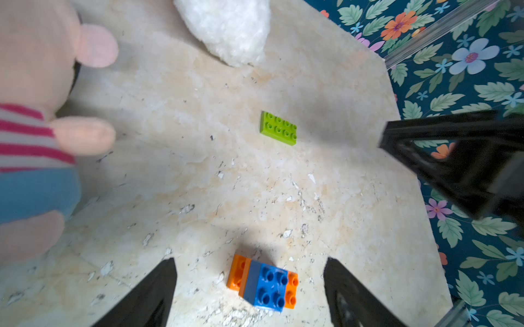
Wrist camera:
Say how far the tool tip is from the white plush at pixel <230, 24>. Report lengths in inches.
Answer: 8.2in
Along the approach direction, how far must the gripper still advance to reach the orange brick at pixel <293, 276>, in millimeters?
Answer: 61mm
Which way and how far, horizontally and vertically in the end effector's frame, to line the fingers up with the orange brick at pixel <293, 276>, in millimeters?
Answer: right: 44mm, down: 100mm
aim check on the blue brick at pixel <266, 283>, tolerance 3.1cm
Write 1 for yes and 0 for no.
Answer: 0
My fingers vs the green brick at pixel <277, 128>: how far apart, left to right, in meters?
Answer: right: 0.037m
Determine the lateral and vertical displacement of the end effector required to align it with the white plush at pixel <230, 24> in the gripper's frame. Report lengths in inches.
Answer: left: 0.9in, up: 4.9in
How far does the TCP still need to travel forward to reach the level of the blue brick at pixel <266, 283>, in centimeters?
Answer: 3.7cm
